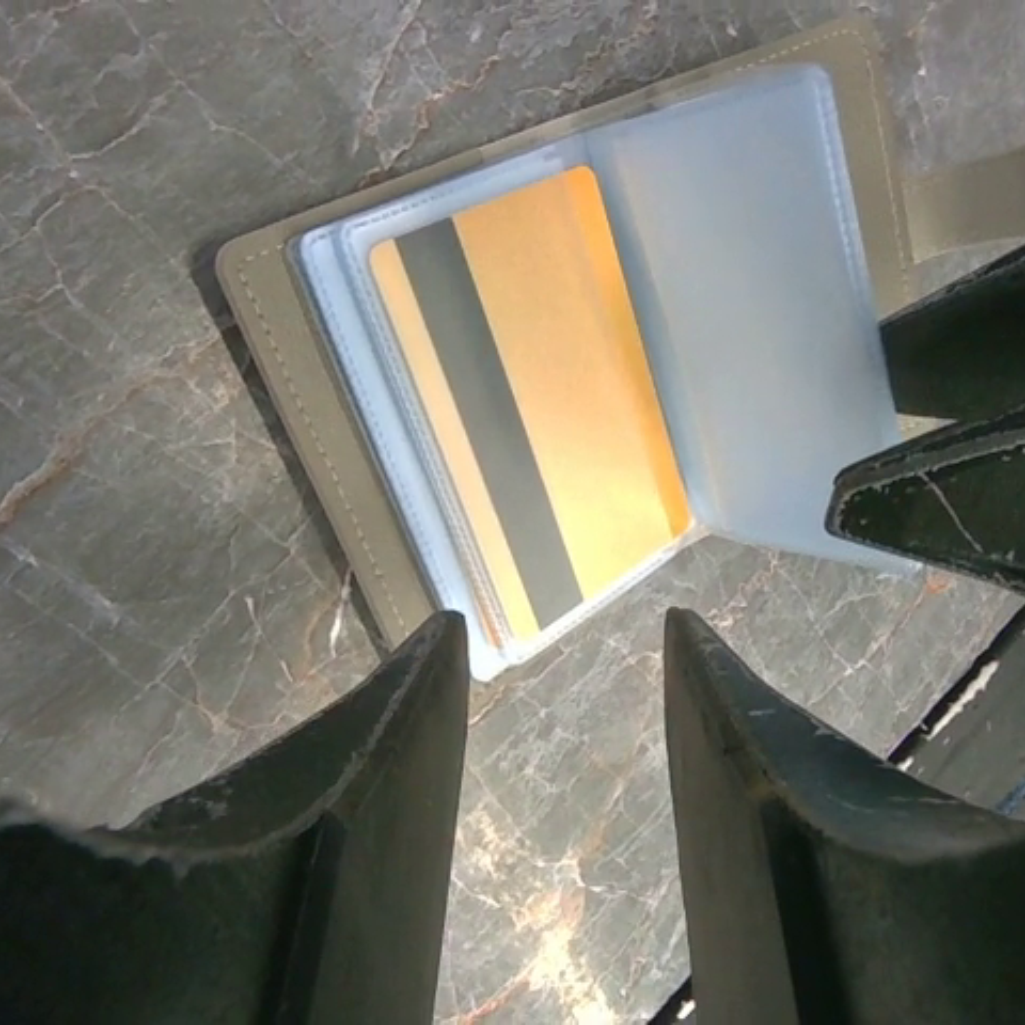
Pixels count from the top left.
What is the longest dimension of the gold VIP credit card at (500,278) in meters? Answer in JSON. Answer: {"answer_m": 0.084}
